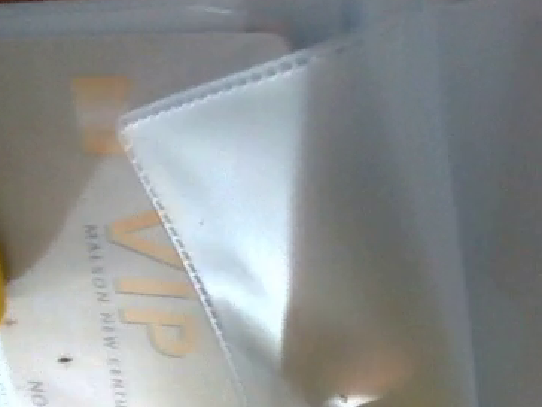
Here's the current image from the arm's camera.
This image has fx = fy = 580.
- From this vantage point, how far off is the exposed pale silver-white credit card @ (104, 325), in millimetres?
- 102 mm
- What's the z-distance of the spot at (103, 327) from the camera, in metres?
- 0.102 m
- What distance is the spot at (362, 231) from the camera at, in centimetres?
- 8.2 cm
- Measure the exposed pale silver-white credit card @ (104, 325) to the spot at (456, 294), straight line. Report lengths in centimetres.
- 6.0 cm
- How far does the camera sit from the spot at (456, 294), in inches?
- 3.4 in
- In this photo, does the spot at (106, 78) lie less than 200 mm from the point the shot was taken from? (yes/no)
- Yes
